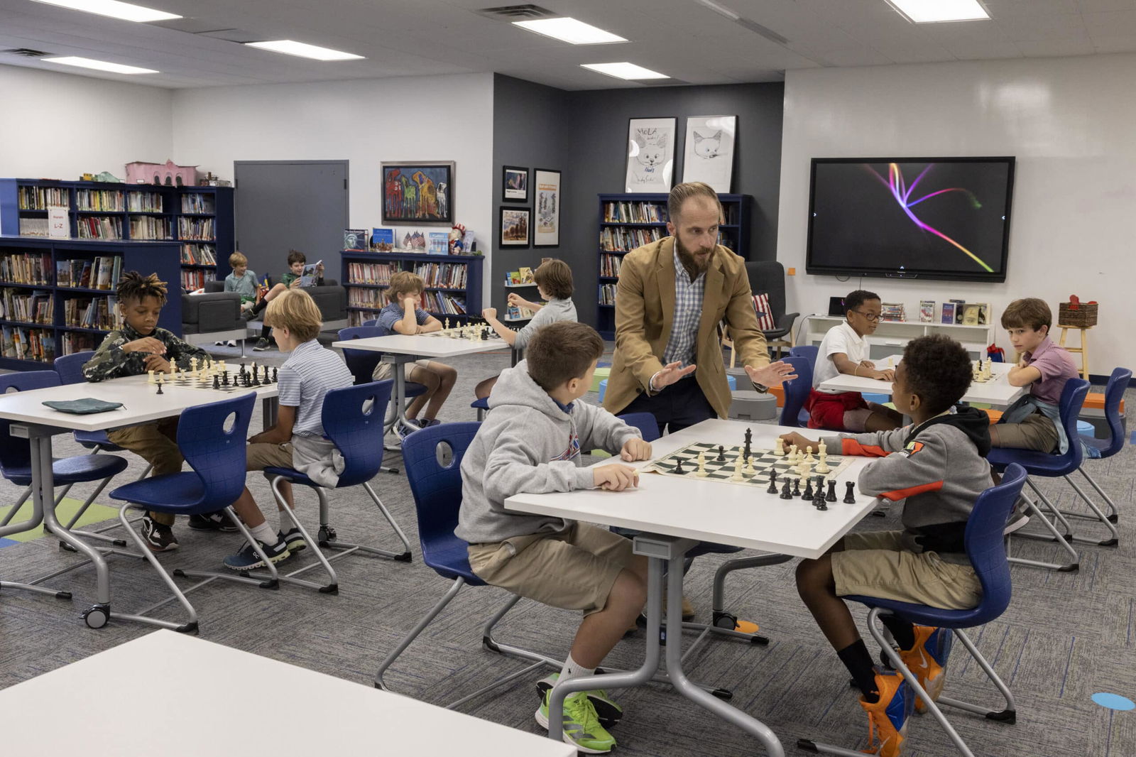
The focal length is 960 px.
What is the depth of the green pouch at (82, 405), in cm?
358.6
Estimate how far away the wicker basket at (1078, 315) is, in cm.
914.1
